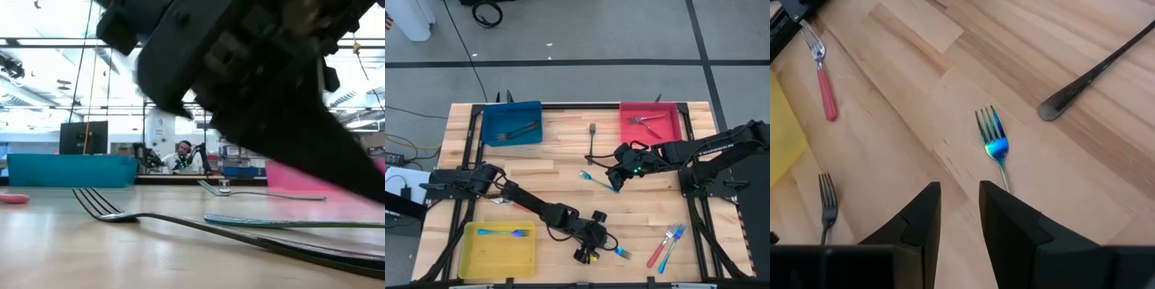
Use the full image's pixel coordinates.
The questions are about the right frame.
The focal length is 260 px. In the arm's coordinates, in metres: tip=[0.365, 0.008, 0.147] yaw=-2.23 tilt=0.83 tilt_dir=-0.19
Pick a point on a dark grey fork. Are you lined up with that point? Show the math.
Dark grey fork: at (827, 204)
Going straight down, the gripper lands at: (1024, 218)
Error right in the picture ~ -0.242 m
Error up in the picture ~ 0.025 m
Picture right, in the arm's axes = (cos(yaw), sin(yaw)) = (cos(-2.23), sin(-2.23)) = (-0.612, -0.790)
Picture up, in the arm's axes = (-sin(yaw), cos(yaw)) = (0.790, -0.612)
Move = error right * picture right + error up * picture up = -0.242 * (-0.612, -0.790) + 0.025 * (0.790, -0.612) = (0.168, 0.176) m
Goal = tip + move = (0.365, 0.008) + (0.168, 0.176) = (0.533, 0.184) m
Length of the move = sqrt(0.168**2 + 0.176**2) = 0.243 m
Lined up (within 0.02 m)? 0.243 >= 0.02, so no
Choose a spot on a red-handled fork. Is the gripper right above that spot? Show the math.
Red-handled fork: at (827, 92)
Going straight down, the gripper lands at: (1024, 218)
Error right in the picture ~ -0.270 m
Error up in the picture ~ 0.197 m
Picture right, in the arm's axes = (cos(yaw), sin(yaw)) = (cos(-2.23), sin(-2.23)) = (-0.612, -0.790)
Picture up, in the arm's axes = (-sin(yaw), cos(yaw)) = (0.790, -0.612)
Move = error right * picture right + error up * picture up = -0.270 * (-0.612, -0.790) + 0.197 * (0.790, -0.612) = (0.321, 0.093) m
Goal = tip + move = (0.365, 0.008) + (0.321, 0.093) = (0.686, 0.101) m
Length of the move = sqrt(0.321**2 + 0.093**2) = 0.334 m
Lined up (within 0.02 m)? 0.334 >= 0.02, so no
